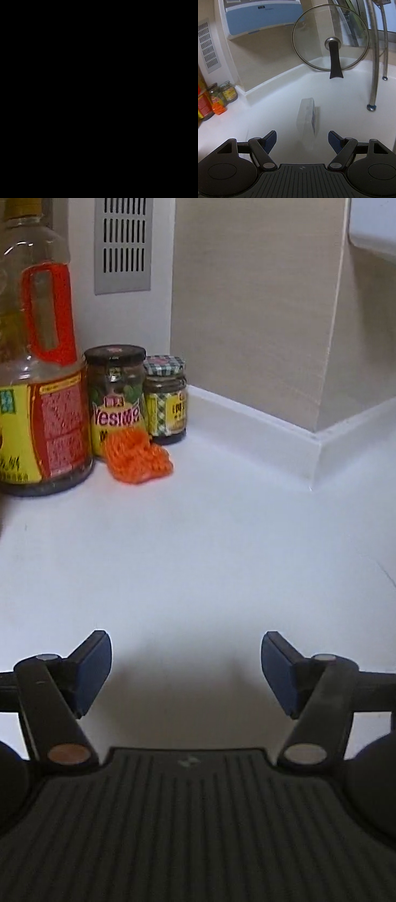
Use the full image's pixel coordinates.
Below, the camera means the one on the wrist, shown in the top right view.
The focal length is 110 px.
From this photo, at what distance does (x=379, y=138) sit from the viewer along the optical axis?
0.600 feet

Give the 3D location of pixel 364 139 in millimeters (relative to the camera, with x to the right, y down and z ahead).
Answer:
(140, 83, 195)

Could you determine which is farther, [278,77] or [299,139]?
[278,77]

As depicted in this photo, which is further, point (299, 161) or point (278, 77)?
point (278, 77)

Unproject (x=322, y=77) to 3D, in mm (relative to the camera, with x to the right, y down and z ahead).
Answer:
(114, -97, 497)

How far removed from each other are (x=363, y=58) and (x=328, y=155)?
18.88 inches

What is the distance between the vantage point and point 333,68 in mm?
443

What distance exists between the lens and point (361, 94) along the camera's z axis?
0.326 meters

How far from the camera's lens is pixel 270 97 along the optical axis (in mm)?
440

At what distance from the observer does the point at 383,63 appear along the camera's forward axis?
1.243 feet

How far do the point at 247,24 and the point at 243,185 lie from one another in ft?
1.204

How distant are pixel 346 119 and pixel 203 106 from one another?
0.574 meters

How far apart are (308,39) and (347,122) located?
467mm

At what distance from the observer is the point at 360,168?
47 millimetres

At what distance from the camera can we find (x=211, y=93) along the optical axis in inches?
16.69

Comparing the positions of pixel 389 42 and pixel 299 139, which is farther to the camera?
pixel 389 42

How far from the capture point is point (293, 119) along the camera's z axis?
30.3 cm

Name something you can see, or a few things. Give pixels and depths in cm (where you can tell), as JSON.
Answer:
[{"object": "blue-fronted wall appliance", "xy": [262, 17], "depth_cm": 28.3}, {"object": "wall vent grille", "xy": [208, 47]}, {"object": "glass pan lid", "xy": [331, 39]}, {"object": "clear plastic package", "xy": [308, 115]}]
